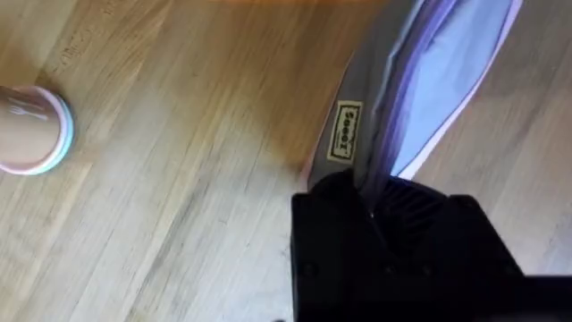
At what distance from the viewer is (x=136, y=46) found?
0.982ft

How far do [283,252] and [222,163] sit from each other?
0.091m

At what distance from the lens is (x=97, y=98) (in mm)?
299

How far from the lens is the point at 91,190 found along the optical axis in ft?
0.959

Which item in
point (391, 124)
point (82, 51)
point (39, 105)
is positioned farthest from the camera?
point (82, 51)

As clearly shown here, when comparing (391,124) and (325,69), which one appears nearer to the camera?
(391,124)

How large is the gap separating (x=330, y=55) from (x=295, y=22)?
0.043 meters

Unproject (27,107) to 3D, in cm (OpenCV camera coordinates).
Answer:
(-20.4, -4.5, 25.9)

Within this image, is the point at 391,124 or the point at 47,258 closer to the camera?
the point at 391,124

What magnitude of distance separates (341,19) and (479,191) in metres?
0.180

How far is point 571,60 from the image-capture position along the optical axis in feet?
0.832

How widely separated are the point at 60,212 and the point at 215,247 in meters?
0.148

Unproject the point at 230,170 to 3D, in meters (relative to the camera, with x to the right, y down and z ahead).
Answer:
(-0.046, 0.005, 0.279)

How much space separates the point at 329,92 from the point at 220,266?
172mm

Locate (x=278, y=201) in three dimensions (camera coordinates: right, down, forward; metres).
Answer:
(-0.004, 0.031, 0.271)

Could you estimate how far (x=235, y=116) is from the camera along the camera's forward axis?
0.926 ft

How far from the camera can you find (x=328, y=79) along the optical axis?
10.83 inches

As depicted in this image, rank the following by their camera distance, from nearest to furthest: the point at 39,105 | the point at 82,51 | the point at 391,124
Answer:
the point at 391,124
the point at 39,105
the point at 82,51

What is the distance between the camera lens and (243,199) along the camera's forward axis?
275 mm

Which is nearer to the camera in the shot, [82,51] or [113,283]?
[113,283]

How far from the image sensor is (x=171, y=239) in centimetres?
28.0

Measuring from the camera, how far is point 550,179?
248 millimetres

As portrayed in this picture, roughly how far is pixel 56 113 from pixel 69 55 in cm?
6.3
